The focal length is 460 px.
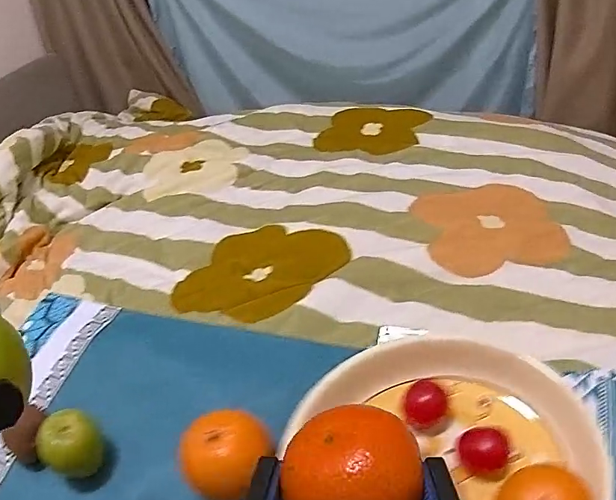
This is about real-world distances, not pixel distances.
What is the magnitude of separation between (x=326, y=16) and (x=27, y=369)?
1.484 meters

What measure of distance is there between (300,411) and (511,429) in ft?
0.461

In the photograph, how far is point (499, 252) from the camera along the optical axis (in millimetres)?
705

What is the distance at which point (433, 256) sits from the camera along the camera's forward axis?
2.350ft

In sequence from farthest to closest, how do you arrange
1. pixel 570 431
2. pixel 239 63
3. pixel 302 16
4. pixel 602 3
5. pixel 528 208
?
pixel 239 63 → pixel 302 16 → pixel 602 3 → pixel 528 208 → pixel 570 431

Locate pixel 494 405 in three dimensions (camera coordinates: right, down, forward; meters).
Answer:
(0.128, 0.103, 0.281)

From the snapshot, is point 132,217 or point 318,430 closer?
point 318,430

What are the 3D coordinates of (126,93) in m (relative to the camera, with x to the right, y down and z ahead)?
(-0.731, -0.669, 1.696)

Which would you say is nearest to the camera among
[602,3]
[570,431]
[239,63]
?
[570,431]

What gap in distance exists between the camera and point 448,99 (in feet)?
4.686

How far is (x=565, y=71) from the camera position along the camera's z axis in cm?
108.4

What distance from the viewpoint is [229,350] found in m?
0.378

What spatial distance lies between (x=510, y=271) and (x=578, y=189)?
0.320 metres

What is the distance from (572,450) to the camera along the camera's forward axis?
0.232 meters

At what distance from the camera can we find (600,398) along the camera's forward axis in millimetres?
268

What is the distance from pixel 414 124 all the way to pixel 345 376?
92.1 cm

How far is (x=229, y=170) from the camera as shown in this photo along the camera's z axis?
1.067 metres

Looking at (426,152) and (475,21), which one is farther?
(475,21)

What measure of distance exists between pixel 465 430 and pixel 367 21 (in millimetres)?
1397

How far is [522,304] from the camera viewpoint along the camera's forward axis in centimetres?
61.1

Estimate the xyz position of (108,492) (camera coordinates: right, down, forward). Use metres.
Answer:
(-0.152, 0.167, 0.278)

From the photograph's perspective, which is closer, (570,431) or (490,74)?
(570,431)

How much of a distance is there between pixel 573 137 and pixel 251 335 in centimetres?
98.6
